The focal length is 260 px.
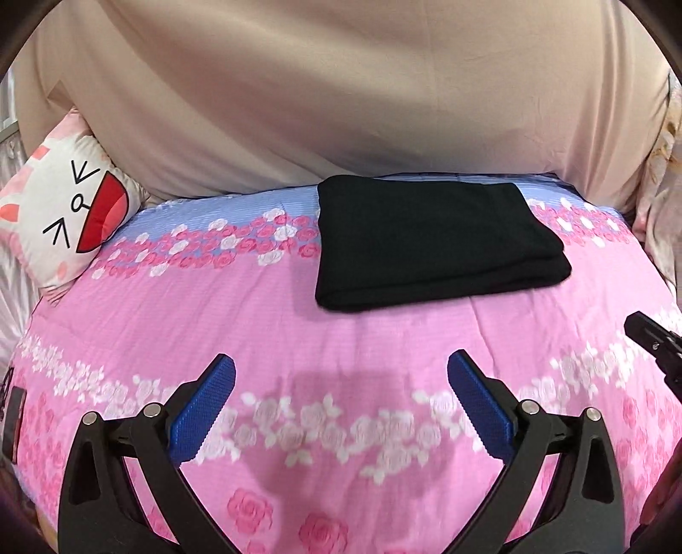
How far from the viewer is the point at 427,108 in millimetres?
289

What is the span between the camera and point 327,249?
0.271 m

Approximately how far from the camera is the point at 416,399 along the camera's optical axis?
7.43 inches

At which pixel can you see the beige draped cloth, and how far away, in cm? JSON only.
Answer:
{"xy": [341, 93], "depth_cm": 28.0}

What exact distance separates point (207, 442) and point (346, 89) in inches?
16.17

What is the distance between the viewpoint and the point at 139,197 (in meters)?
0.470

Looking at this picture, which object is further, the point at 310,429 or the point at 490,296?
the point at 490,296

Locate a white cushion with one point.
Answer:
[64, 222]

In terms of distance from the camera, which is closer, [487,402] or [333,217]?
[487,402]

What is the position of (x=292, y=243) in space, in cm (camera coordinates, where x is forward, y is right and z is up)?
(35.0, -6.4, 4.7)

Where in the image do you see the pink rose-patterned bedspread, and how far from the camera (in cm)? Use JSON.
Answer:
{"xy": [264, 315], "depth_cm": 26.6}

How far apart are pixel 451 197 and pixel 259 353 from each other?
0.294 m

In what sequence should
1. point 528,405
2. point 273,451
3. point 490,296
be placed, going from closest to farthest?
point 528,405 < point 273,451 < point 490,296

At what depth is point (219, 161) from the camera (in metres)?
0.401

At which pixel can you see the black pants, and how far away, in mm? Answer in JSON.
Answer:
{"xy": [431, 238], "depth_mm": 266}

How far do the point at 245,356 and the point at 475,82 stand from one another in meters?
0.439

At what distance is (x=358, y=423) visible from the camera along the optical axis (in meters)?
0.179

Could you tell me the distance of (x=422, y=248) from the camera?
257mm

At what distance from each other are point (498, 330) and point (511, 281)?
0.060m

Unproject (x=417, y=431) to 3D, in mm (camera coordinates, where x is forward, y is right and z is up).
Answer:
(169, 59, -117)

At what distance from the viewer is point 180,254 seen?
1.198ft
